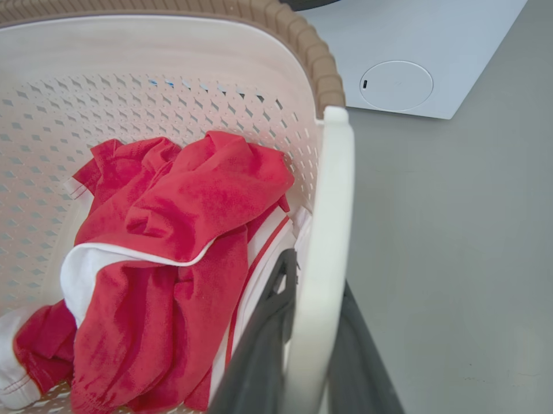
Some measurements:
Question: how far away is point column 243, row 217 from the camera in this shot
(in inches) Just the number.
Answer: 6.6

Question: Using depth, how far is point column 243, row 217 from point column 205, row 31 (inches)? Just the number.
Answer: 4.0

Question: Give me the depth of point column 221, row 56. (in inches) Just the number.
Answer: 6.8

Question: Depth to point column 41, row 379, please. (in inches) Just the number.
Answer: 6.9

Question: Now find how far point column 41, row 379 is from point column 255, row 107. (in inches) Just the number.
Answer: 8.6

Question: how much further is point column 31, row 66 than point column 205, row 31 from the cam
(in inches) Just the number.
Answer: 1.6

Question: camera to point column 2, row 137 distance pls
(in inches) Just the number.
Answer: 8.8

